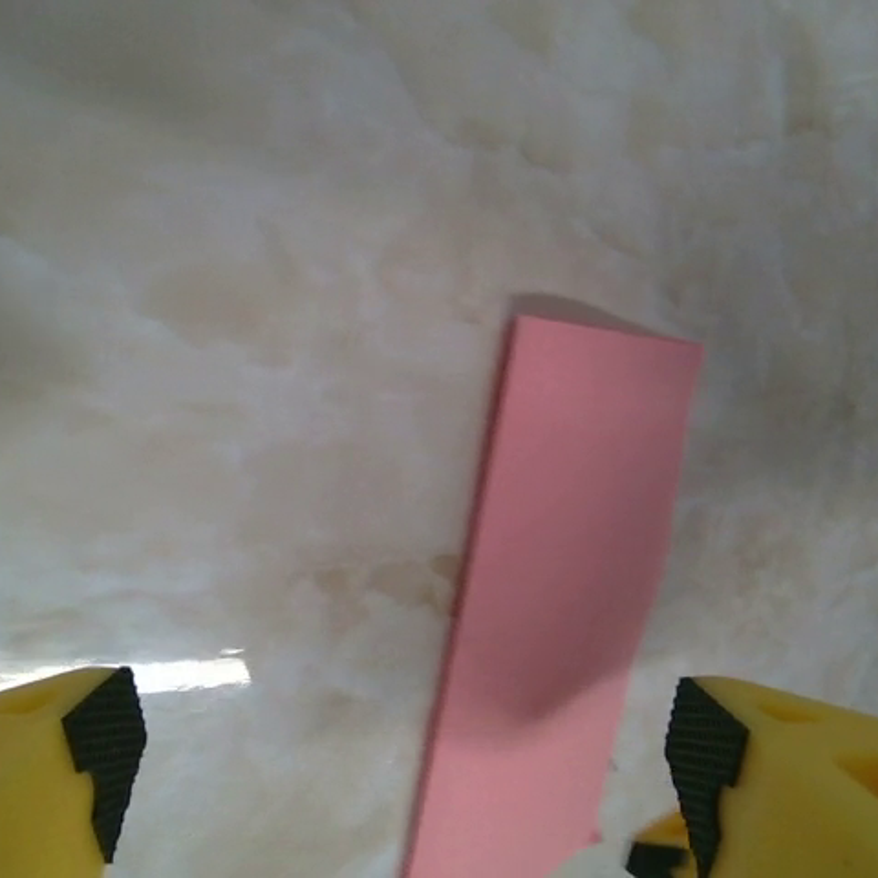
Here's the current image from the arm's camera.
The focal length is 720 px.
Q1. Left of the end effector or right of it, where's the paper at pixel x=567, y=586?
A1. right

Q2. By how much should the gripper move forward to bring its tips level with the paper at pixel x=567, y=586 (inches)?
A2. 5.0

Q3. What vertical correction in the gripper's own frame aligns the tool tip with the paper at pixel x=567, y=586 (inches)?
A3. down by 3.0

